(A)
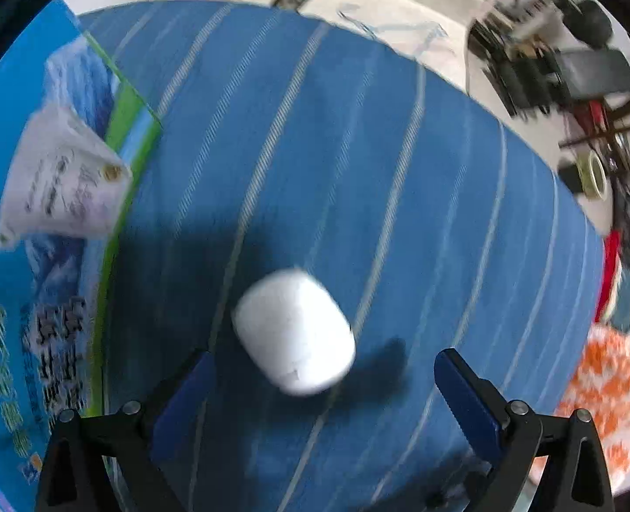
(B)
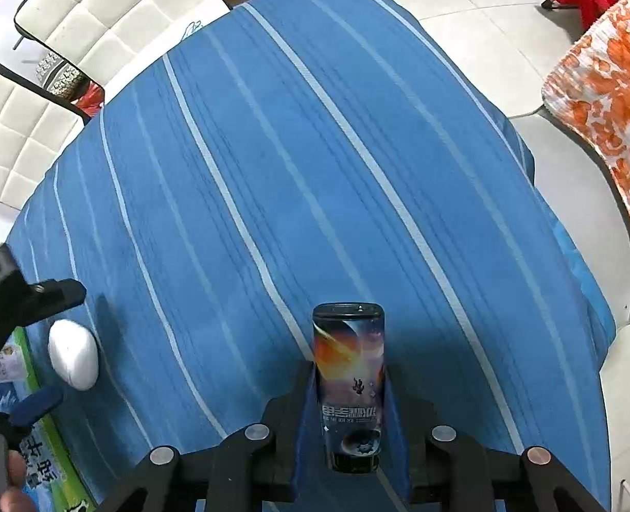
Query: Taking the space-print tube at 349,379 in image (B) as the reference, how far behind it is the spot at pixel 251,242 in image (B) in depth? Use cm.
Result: 4.9
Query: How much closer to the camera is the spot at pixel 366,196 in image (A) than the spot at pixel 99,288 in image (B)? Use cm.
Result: 4.6
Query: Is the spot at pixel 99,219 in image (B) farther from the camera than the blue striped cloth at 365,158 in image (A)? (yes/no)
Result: Yes
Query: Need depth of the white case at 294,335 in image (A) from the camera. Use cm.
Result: 11.7
